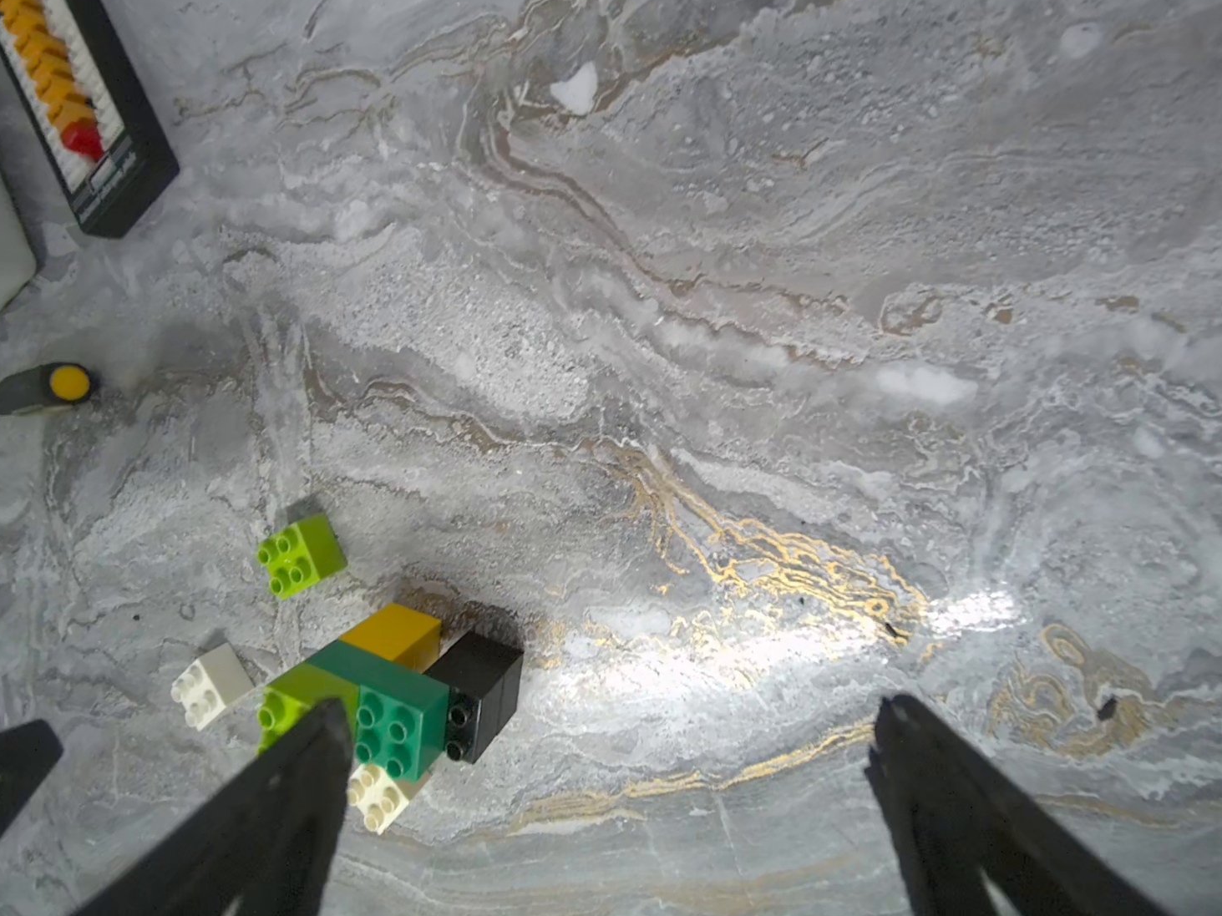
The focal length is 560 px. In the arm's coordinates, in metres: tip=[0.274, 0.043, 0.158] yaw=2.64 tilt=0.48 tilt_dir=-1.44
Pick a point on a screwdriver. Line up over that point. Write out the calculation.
Screwdriver: pixel (29, 391)
Going straight down, the gripper lands at: (729, 512)
Error right in the image ≈ -0.411 m
Error up in the image ≈ 0.039 m
Image right, in the arm's axes = (cos(yaw), sin(yaw)) = (cos(2.64), sin(2.64)) = (-0.877, 0.481)
Image up, in the arm's axes = (-sin(yaw), cos(yaw)) = (-0.481, -0.877)
Move = error right × image right + error up × image up = -0.411 × (-0.877, 0.481) + 0.039 × (-0.481, -0.877) = (0.342, -0.232) m
Target = tip + move = (0.274, 0.043) + (0.342, -0.232) = (0.616, -0.189) m
Distance to move = √(0.342² + (-0.232)²) = 0.413 m
Lined up before moving (within 0.02 m)? 0.413 ≥ 0.02, so no
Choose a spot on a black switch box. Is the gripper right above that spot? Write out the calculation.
Black switch box: pixel (74, 87)
Going straight down, the gripper lands at: (729, 512)
Error right in the image ≈ -0.359 m
Error up in the image ≈ 0.198 m
Image right, in the arm's axes = (cos(yaw), sin(yaw)) = (cos(2.64), sin(2.64)) = (-0.877, 0.481)
Image up, in the arm's axes = (-sin(yaw), cos(yaw)) = (-0.481, -0.877)
Move = error right × image right + error up × image up = -0.359 × (-0.877, 0.481) + 0.198 × (-0.481, -0.877) = (0.220, -0.346) m
Target = tip + move = (0.274, 0.043) + (0.220, -0.346) = (0.494, -0.303) m
Distance to move = √(0.220² + (-0.346)²) = 0.410 m
Lined up (within 0.02 m)? 0.410 ≥ 0.02, so no
